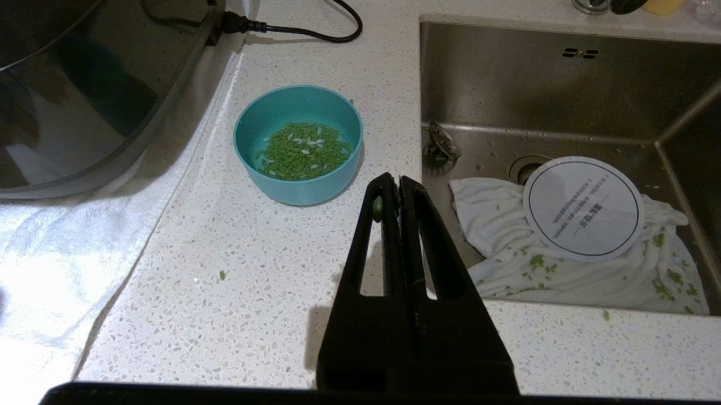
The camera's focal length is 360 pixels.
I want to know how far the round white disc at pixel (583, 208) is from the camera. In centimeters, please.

56.8

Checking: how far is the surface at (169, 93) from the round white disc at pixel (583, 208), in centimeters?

58.7

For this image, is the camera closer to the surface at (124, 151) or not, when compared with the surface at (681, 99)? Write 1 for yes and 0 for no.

1

